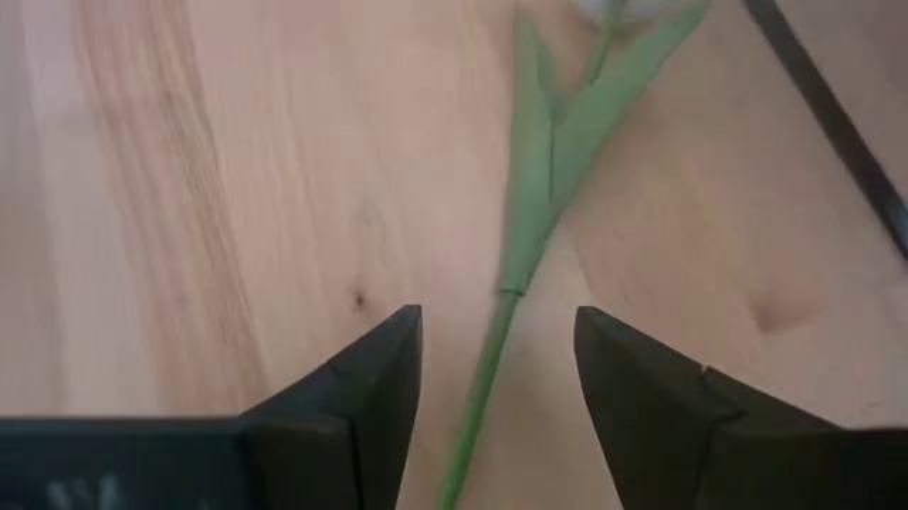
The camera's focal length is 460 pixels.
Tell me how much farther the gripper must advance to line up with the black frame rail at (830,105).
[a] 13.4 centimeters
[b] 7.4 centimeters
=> [b] 7.4 centimeters
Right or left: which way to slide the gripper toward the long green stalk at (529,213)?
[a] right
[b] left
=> [a] right
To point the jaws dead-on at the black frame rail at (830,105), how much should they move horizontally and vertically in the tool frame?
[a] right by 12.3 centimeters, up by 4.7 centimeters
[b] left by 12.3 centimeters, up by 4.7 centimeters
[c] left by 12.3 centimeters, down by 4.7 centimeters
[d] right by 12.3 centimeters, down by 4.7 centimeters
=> [a] right by 12.3 centimeters, up by 4.7 centimeters
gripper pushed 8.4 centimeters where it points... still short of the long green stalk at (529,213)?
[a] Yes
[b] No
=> [b] No
